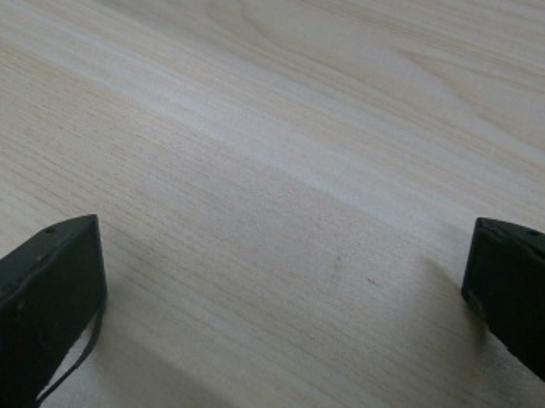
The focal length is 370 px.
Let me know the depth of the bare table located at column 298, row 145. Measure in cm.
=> 11.9 cm.
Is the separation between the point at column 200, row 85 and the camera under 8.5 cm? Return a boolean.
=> False
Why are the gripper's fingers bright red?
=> They aren't red; the gripper's fingers are black or very dark.
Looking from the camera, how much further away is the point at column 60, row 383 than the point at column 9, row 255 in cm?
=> 2.0 cm.
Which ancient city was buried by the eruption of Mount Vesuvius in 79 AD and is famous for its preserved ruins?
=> Pompeii was buried by that eruption.
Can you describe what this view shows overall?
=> The view looks down at a pale surface with a wood-grain pattern running diagonally across it. Two dark gripper fingers reach in from the lower left and lower right, with a thin dark cable beside the left one. Nothing is resting on the surface between them.
